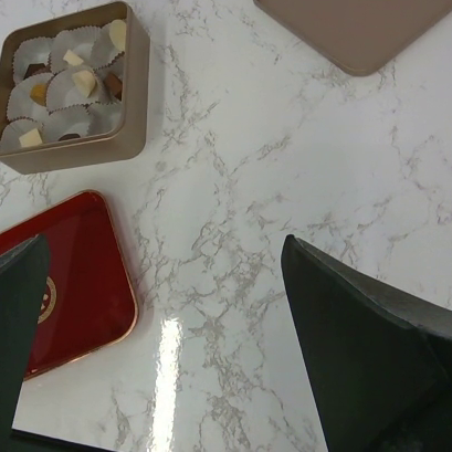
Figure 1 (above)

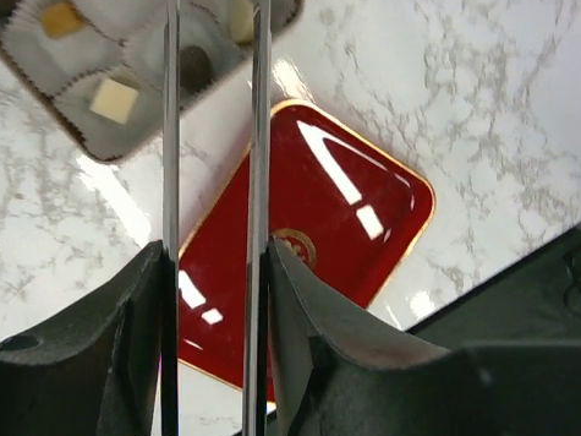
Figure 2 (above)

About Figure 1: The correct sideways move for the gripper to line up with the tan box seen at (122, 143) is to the left.
